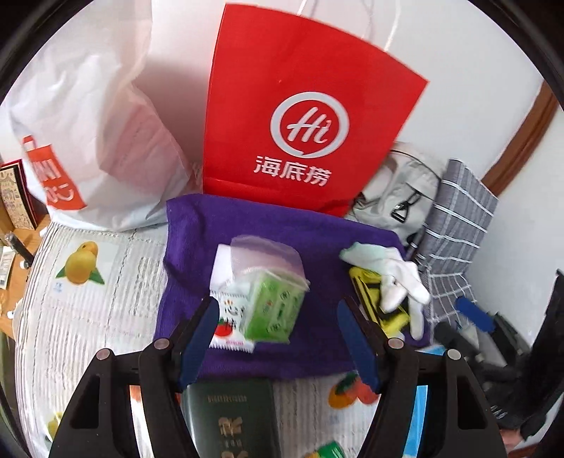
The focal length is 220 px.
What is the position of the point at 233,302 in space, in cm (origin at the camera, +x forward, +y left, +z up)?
(22.2, 4.8, -6.1)

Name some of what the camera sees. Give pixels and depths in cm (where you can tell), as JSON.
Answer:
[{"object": "white ribbed mat", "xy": [88, 317]}, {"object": "crinkly white plastic bag", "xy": [92, 140]}, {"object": "white round sign", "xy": [300, 116], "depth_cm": 19.6}, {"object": "soft purple cloth", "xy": [326, 249], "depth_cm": 31.4}, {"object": "dark green booklet", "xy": [232, 419], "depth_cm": 12.5}]

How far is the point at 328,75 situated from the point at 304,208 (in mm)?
193

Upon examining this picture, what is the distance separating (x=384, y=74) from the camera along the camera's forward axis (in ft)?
0.487

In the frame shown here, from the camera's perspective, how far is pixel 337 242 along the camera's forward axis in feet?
1.068

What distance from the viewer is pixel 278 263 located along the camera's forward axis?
233mm

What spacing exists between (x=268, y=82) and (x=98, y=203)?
20.9cm

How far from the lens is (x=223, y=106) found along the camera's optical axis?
0.599ft

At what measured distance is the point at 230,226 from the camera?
10.73 inches

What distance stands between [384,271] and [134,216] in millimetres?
325

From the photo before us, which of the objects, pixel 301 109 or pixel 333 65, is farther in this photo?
pixel 301 109

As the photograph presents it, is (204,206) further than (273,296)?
Yes

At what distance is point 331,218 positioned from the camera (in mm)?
311

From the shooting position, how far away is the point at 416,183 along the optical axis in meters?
0.287

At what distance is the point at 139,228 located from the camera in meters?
0.250

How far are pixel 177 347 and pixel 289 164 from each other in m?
0.232

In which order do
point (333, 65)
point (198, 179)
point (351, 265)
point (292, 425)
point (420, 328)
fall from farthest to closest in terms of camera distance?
point (351, 265), point (198, 179), point (420, 328), point (292, 425), point (333, 65)

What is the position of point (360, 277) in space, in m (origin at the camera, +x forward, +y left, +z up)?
(0.273, -0.110, -0.043)
